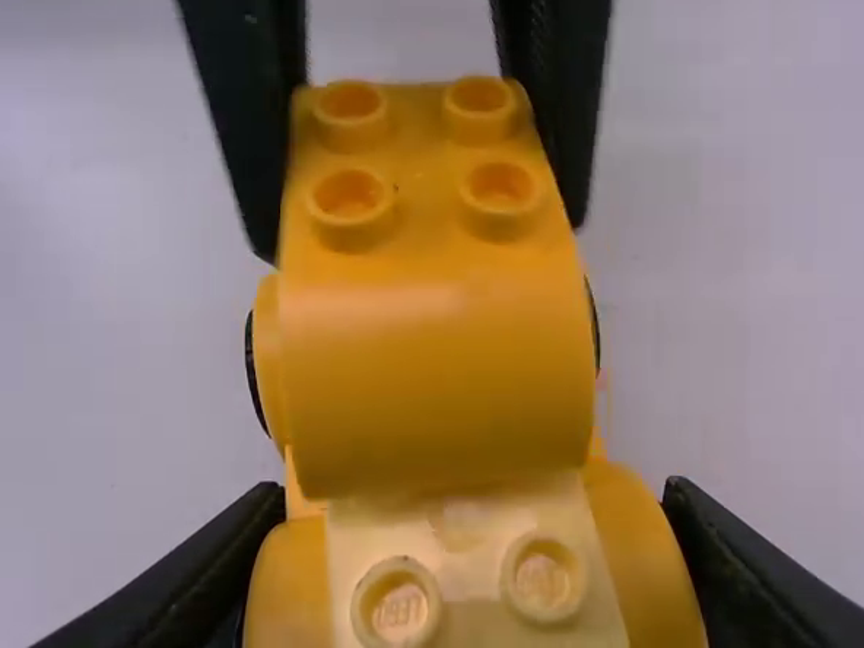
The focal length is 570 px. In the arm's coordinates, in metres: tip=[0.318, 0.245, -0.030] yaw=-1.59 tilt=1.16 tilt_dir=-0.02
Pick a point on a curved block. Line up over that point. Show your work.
Curved block: pixel (438, 369)
Where the gripper would land: (472, 514)
Offset right in the image ≈ -0.003 m
Offset up in the image ≈ 0.000 m
Image right, in the arm's axes = (cos(yaw), sin(yaw)) = (cos(-1.59), sin(-1.59)) = (-0.019, -1.000)
Image up, in the arm's axes = (-sin(yaw), cos(yaw)) = (1.000, -0.019)
Move = offset right × image right + offset up × image up = -0.003 × (-0.019, -1.000) + 0.000 × (1.000, -0.019) = (0.000, 0.003) m
Goal = tip + move = (0.318, 0.245) + (0.000, 0.003) = (0.318, 0.248) m
Distance to move = √(0.000² + 0.003²) = 0.003 m
Lined up to begin with (within 0.02 m)? 0.003 < 0.02, so yes
